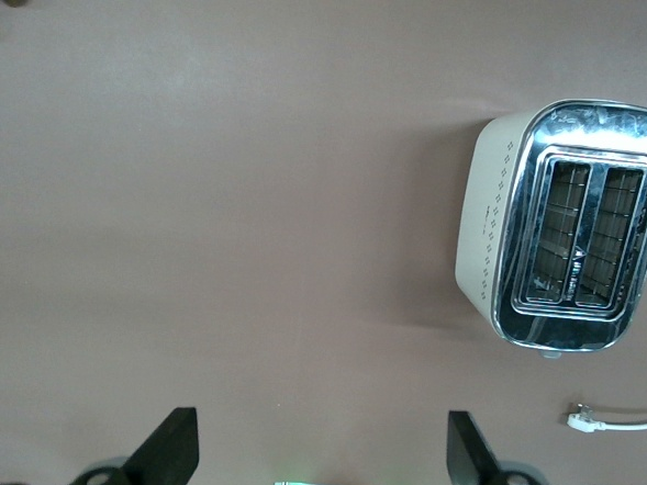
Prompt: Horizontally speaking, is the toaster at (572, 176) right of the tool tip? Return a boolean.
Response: True

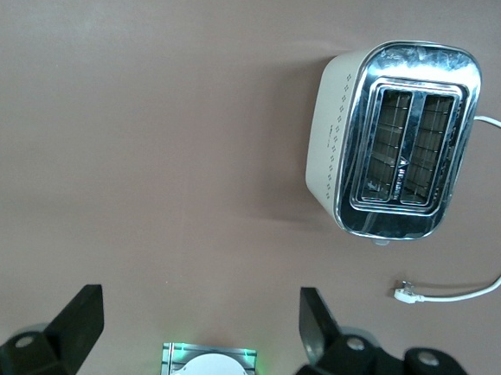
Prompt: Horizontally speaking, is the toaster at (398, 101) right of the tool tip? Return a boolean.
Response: True

